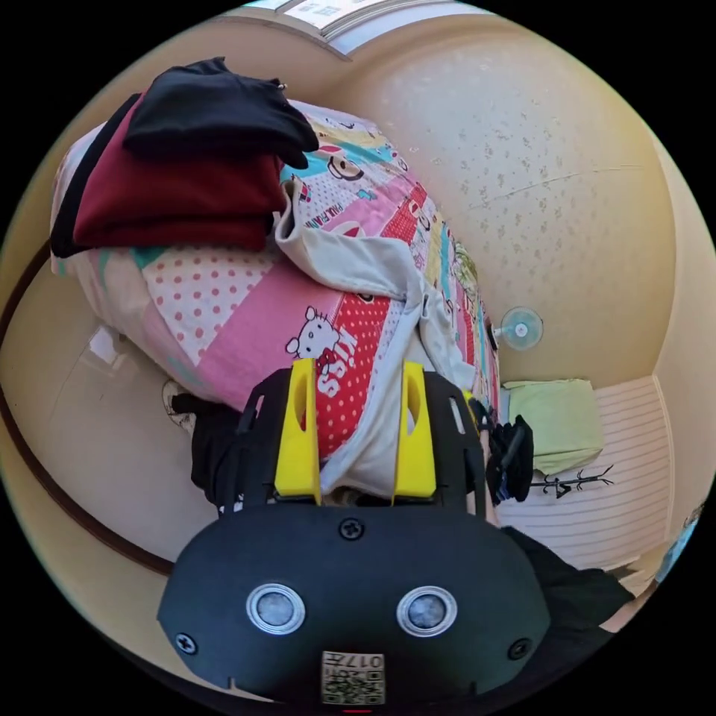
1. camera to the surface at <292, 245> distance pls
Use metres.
0.202
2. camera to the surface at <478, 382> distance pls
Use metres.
0.974
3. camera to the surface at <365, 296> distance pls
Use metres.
0.398
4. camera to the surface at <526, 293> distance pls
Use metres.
1.393
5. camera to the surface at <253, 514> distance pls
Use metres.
0.047
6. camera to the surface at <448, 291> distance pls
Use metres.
0.872
